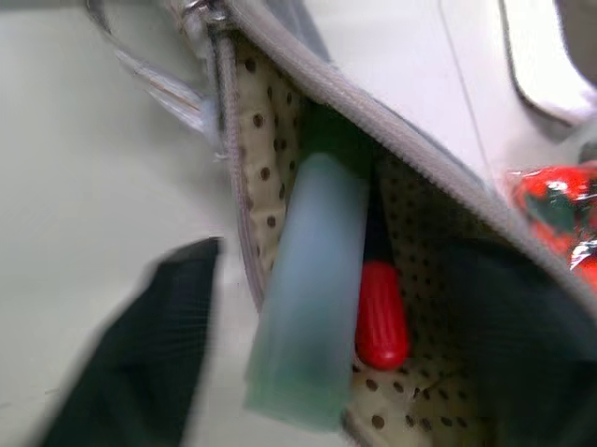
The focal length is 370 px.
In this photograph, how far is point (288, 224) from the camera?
0.10 m

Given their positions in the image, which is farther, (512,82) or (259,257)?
(512,82)

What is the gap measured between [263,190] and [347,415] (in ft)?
0.21

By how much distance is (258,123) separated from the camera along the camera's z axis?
0.337 feet

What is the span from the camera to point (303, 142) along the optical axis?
0.12m

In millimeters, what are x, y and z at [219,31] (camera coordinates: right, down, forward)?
(-18, -46, 87)

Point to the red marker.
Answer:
(381, 312)

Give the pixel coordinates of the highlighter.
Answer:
(312,279)

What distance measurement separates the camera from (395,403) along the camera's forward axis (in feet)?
0.32

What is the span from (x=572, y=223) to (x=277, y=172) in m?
0.24

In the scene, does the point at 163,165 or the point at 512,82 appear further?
the point at 512,82

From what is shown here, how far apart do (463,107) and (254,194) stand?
22.7 centimetres

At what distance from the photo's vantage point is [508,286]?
70 mm

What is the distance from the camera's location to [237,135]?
0.322ft

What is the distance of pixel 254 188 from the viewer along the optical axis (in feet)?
0.35

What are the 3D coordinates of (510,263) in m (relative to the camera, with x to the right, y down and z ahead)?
(0.044, 0.008, 0.073)

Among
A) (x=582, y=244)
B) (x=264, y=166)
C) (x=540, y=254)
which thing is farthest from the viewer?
(x=582, y=244)

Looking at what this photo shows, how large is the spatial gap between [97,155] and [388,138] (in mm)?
102

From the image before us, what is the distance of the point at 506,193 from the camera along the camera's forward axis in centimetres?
27.1
